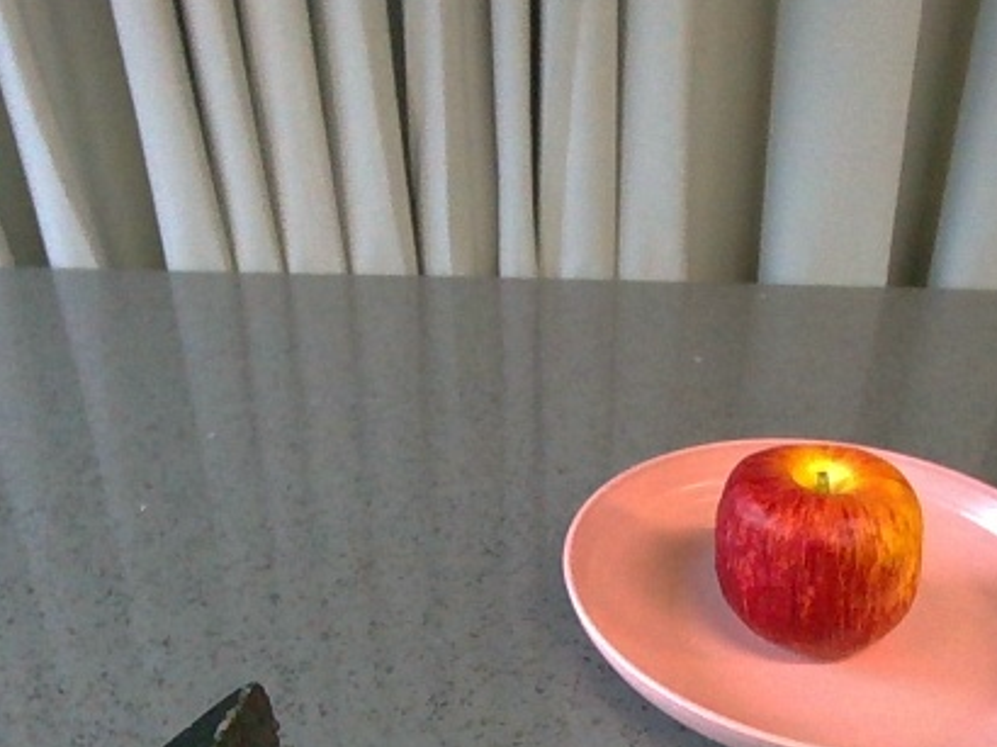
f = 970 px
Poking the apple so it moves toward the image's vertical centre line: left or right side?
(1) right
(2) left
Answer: 1
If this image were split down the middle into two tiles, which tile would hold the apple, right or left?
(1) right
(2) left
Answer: 1
